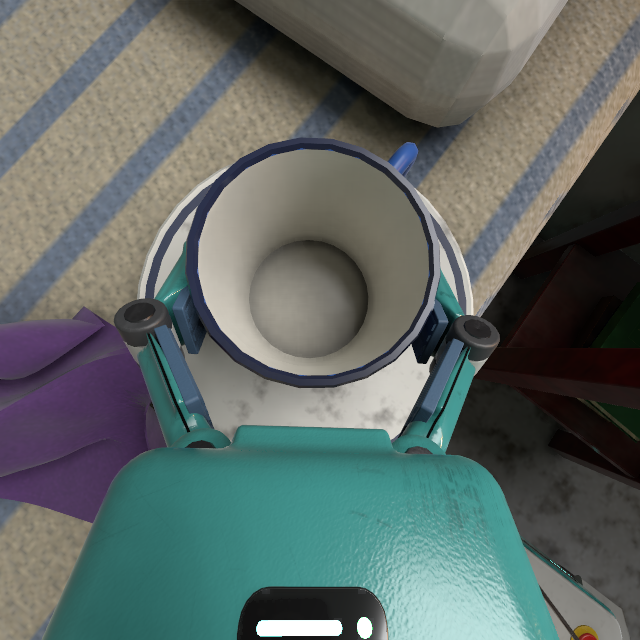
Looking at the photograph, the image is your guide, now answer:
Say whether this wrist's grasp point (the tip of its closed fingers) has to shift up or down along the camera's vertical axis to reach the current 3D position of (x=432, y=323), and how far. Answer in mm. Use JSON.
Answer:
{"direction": "down", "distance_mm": 21}

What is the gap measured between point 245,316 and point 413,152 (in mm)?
107

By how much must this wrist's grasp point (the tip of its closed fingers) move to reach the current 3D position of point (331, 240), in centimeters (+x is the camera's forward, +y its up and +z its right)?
(4.7, 2.7, 1.0)

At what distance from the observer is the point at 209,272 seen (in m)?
0.111

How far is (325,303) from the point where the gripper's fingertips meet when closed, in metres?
0.051

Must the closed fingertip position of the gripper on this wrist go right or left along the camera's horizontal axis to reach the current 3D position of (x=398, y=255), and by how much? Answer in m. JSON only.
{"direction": "right", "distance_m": 0.037}

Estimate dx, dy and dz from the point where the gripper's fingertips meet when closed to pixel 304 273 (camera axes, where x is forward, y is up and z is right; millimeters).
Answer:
(50, 8, -6)

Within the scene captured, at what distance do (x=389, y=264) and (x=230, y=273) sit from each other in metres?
0.074

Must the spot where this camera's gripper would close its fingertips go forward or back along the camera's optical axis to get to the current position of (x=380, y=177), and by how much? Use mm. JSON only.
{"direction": "back", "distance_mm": 25}

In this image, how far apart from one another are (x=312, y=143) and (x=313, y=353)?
0.364 ft

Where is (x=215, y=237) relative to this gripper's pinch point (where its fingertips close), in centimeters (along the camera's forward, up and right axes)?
(-2.2, 1.1, -3.6)

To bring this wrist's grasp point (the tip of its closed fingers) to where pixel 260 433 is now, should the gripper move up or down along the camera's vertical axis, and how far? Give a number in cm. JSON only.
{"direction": "down", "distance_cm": 4.3}

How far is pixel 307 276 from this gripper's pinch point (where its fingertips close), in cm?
5.1

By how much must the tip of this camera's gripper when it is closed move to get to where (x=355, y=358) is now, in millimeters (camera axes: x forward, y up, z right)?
(-11, -35, 17)

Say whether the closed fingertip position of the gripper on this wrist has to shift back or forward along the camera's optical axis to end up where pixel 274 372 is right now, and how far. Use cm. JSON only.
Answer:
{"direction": "back", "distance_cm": 3.8}

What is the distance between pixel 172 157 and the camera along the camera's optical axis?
0.736ft

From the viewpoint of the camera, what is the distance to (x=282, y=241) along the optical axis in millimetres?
180

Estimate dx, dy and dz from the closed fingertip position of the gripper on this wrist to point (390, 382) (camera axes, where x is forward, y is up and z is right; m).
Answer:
(0.073, -0.062, 0.051)

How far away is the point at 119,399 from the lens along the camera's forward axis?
198mm

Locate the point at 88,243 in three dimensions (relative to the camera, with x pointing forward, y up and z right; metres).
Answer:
(0.216, 0.054, -0.163)
